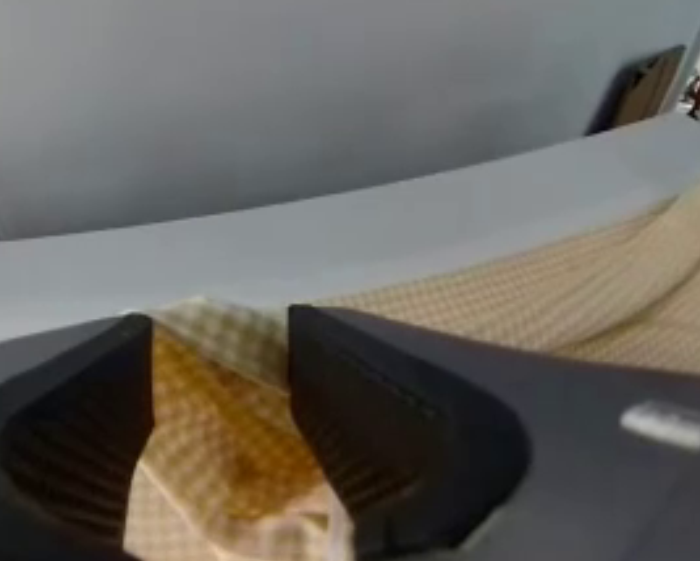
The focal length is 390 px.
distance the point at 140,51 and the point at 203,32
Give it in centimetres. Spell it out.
four centimetres
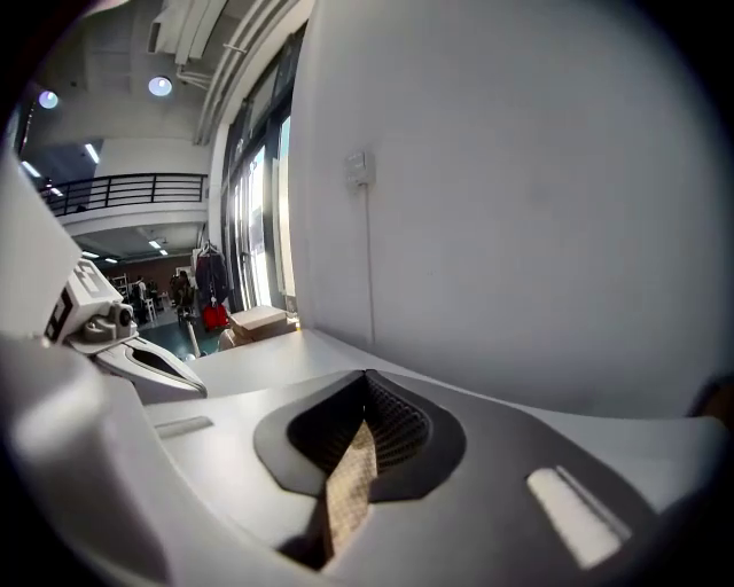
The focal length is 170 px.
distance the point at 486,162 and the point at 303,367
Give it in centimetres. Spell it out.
sixty-one centimetres
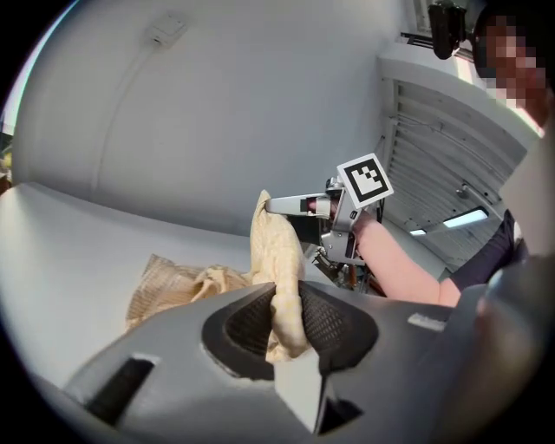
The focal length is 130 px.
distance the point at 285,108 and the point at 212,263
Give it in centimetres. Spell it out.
sixty-three centimetres
